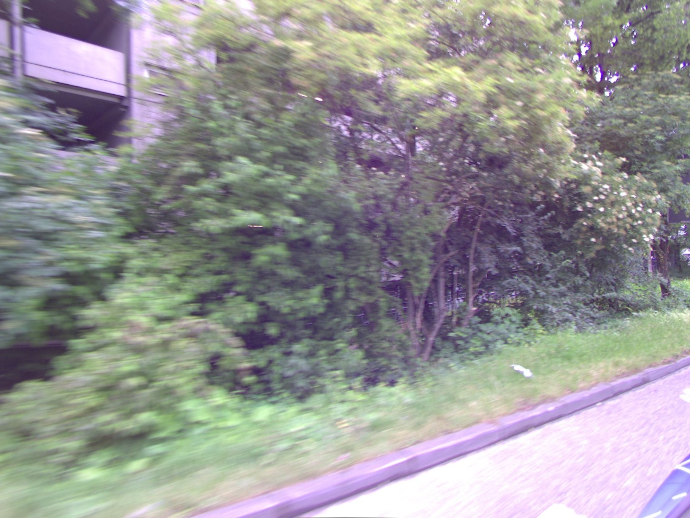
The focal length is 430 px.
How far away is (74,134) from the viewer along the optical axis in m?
6.30

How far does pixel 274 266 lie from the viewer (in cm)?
587

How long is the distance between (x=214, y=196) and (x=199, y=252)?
733 mm

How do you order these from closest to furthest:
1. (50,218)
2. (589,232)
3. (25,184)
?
(50,218)
(25,184)
(589,232)

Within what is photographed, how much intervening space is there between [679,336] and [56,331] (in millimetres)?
8576

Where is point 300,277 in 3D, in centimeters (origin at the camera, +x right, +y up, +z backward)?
(-67, -27, -643)

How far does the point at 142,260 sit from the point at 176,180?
1618mm

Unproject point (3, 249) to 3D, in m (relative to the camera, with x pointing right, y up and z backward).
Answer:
(-3.23, 0.08, -4.07)

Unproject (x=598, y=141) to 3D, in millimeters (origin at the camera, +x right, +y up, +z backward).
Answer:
(5447, 2424, -9168)

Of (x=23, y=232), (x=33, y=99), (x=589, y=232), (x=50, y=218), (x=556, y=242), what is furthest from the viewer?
(x=556, y=242)

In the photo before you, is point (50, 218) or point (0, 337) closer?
point (0, 337)

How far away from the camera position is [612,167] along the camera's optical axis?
863 cm

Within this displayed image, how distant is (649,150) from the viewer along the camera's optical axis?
9856mm

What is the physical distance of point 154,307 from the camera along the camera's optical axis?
165 inches

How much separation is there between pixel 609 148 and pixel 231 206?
8.74m

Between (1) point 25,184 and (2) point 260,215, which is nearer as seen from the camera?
(2) point 260,215

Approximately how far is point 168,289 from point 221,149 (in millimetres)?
1733

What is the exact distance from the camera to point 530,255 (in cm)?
868

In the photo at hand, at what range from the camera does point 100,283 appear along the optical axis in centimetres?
456

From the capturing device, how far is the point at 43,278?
419 centimetres

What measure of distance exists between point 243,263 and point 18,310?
7.67 feet

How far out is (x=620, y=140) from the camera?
9.65 meters

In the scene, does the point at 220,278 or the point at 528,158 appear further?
the point at 528,158
